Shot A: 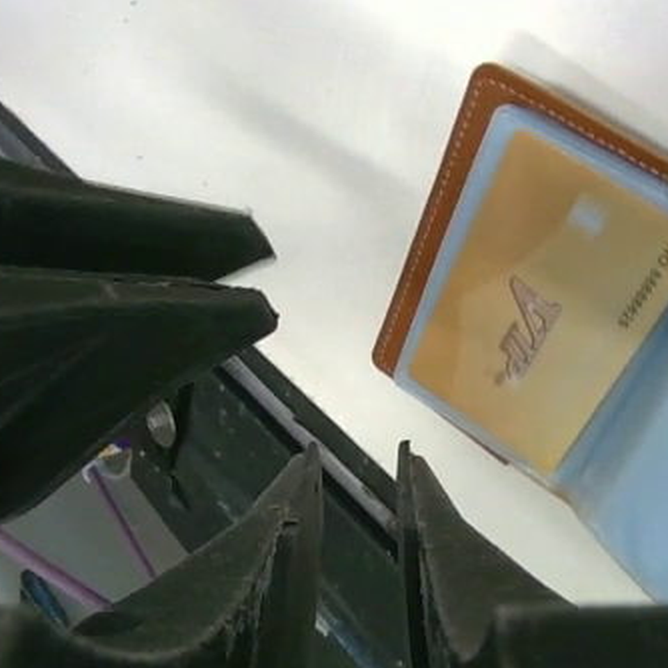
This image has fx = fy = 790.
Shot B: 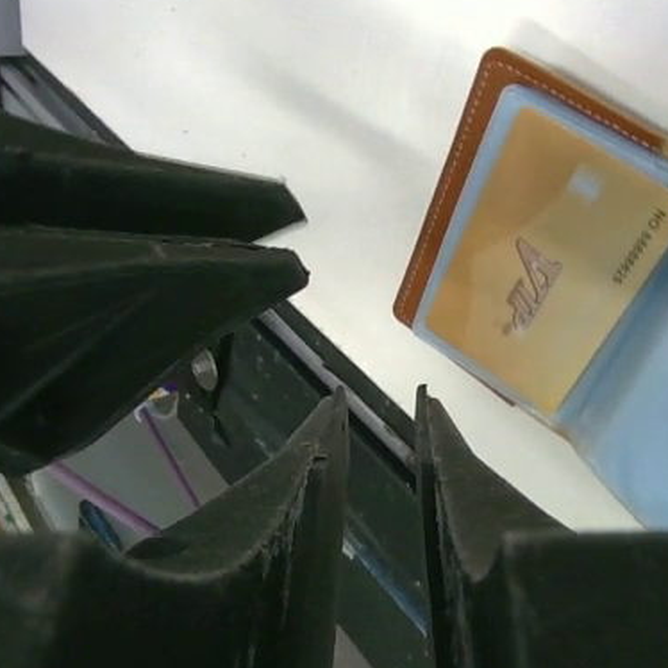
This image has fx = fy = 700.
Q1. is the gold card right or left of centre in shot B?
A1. Right

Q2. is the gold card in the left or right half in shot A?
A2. Right

